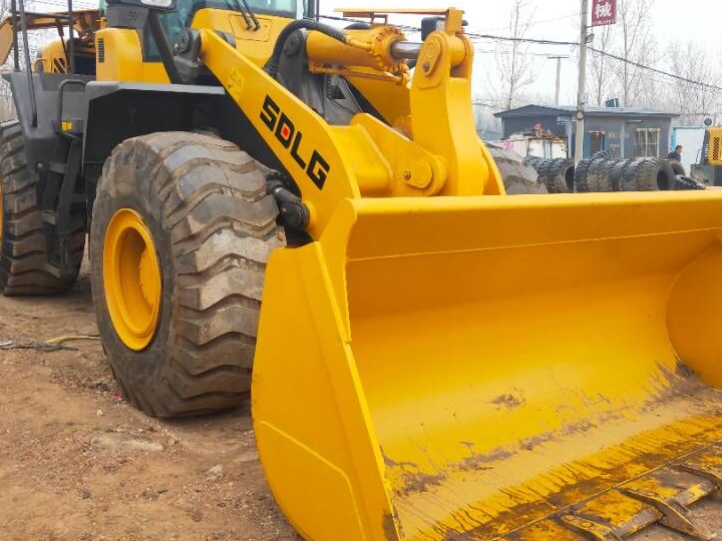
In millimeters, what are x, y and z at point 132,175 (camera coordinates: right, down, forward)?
(-1080, -452, 3829)

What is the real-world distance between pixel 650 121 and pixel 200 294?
35232mm

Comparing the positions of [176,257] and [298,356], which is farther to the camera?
[176,257]

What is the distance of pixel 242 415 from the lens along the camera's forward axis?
3.87 metres

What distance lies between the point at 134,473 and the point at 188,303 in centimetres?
70

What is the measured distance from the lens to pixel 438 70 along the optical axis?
3.55 m

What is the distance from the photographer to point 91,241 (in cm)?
424

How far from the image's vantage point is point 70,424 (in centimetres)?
376

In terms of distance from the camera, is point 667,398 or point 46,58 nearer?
point 667,398

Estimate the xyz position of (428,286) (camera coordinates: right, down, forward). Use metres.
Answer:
(0.27, 0.06, 3.17)

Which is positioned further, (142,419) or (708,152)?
(708,152)

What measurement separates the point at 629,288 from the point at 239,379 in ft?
6.38

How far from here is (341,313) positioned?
2464 mm

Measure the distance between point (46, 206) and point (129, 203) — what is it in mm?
2578

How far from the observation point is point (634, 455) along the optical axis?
3178mm

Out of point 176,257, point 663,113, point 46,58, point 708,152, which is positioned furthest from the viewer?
point 663,113

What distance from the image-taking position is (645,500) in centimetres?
279

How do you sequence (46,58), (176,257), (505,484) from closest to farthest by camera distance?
(505,484)
(176,257)
(46,58)

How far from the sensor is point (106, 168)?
13.4 feet

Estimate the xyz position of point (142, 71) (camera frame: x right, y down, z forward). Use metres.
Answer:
(-1.33, -1.22, 4.88)

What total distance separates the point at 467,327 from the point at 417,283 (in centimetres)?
40

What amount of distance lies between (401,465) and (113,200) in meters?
2.06

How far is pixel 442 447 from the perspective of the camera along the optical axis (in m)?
3.04
